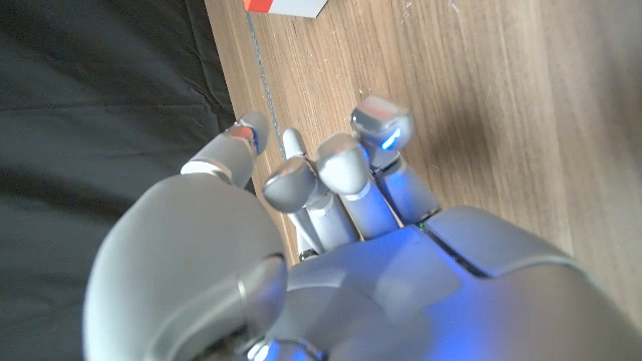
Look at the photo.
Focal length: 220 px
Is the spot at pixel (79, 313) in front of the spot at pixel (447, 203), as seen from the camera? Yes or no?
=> no
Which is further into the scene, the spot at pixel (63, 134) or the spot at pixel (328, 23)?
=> the spot at pixel (63, 134)
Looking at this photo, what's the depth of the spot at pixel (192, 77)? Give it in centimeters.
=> 60.7 centimeters
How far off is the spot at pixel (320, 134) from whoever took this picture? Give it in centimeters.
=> 30.8 centimeters
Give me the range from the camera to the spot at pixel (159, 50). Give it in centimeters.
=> 57.2 centimeters
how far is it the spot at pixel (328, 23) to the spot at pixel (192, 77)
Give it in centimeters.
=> 51.5 centimeters
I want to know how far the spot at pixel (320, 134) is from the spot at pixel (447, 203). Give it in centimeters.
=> 18.0 centimeters
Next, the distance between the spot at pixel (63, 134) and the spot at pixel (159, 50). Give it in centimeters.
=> 27.7 centimeters
